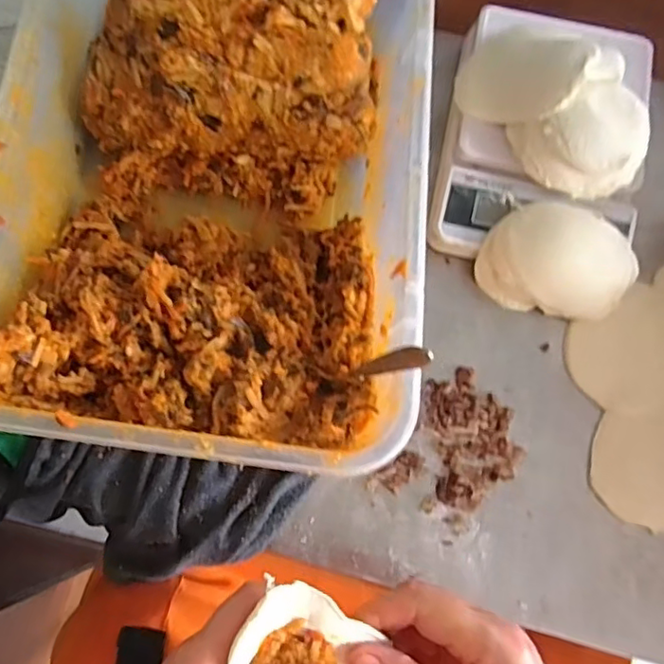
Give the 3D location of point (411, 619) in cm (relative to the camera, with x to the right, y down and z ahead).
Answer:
(3.7, 14.3, 29.7)

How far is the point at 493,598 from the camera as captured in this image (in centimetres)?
43.5

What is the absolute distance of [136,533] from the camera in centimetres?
40.8

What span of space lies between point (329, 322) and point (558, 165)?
8.46 inches

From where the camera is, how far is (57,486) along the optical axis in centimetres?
40.0

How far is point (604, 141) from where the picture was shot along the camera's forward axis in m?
0.462

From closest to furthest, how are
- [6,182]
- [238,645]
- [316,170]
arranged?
1. [238,645]
2. [6,182]
3. [316,170]

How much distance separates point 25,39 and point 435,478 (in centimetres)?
41.7

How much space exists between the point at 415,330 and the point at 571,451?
205 millimetres

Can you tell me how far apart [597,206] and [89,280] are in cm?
39.1

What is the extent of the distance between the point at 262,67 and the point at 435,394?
268 mm

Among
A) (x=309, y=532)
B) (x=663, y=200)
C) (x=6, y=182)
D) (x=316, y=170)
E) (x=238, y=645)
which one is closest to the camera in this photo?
(x=238, y=645)

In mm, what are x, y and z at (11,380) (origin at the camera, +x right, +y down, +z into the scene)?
(-193, 29, 326)

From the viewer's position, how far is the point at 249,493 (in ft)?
1.359

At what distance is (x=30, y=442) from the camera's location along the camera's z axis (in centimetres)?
38.6

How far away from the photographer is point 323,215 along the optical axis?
49.4 cm

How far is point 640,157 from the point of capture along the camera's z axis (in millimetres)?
475

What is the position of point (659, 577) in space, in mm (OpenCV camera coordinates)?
(233, 179, 463)

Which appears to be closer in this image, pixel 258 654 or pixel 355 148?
pixel 258 654

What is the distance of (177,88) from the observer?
38.5 cm

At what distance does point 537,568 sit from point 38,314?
39.0cm

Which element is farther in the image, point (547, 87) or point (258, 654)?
point (547, 87)

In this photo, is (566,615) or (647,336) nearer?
(566,615)
